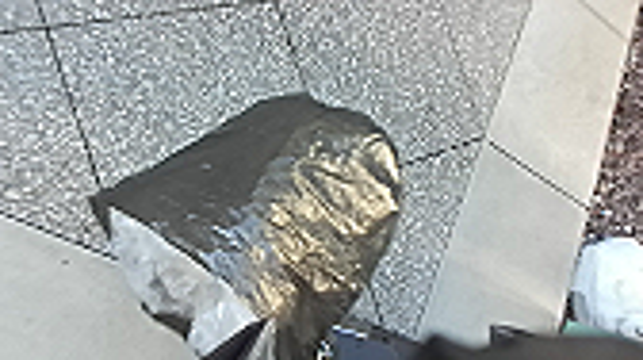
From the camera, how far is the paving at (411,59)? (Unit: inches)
approx. 45.8 inches
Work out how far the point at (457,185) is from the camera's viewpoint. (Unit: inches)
approx. 45.7 inches
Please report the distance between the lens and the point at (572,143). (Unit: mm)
approx. 1393 millimeters
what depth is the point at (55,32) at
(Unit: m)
approx. 0.815 meters
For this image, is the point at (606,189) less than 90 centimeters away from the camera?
no
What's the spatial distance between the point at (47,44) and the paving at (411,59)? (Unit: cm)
approx. 100.6 centimeters
